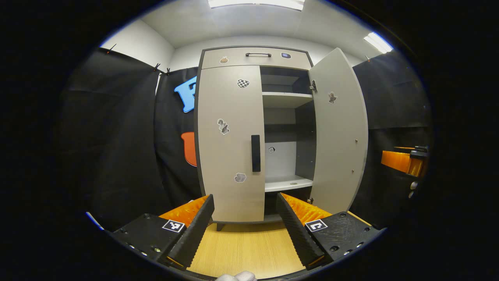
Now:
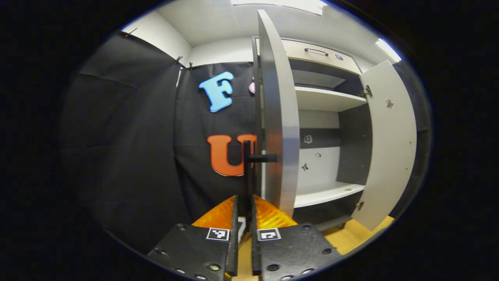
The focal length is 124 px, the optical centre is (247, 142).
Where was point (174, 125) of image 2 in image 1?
[155, 124]
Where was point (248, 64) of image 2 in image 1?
hidden
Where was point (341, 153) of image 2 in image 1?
[297, 147]
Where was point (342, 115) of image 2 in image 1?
[297, 111]
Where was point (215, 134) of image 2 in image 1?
[187, 131]
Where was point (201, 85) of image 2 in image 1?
[176, 89]
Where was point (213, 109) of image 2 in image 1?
[185, 110]
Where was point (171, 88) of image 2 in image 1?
[151, 93]
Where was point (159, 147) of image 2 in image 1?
[143, 144]
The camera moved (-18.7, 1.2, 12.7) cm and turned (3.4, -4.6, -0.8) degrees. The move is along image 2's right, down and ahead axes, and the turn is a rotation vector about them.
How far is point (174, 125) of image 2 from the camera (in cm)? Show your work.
In image 1: (155, 124)
Lens distortion: too large to triangulate
Estimated depth ≈ 76.1 cm
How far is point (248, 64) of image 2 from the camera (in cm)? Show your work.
In image 1: hidden, so can't triangulate
Estimated depth ≈ 82.4 cm
